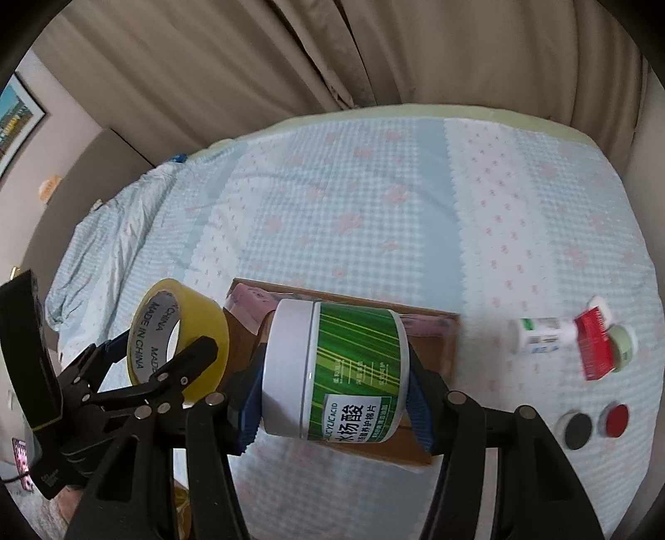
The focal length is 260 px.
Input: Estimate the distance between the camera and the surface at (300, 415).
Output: From where the picture was taken, the surface at (300, 415) is about 0.087 m away.
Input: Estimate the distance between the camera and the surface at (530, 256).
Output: From where the picture was taken, the surface at (530, 256) is about 0.303 m away.
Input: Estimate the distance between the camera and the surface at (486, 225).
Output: From where the picture was taken, the surface at (486, 225) is about 0.347 m away.
